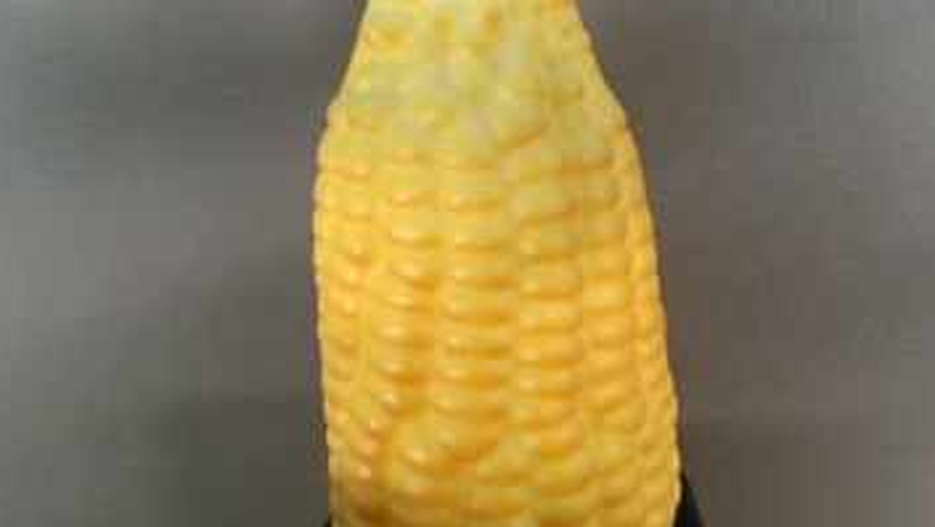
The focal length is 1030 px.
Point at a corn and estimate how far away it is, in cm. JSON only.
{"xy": [491, 319], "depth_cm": 11.6}
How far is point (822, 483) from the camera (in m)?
0.18
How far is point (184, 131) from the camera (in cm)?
16.6
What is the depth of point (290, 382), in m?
0.18
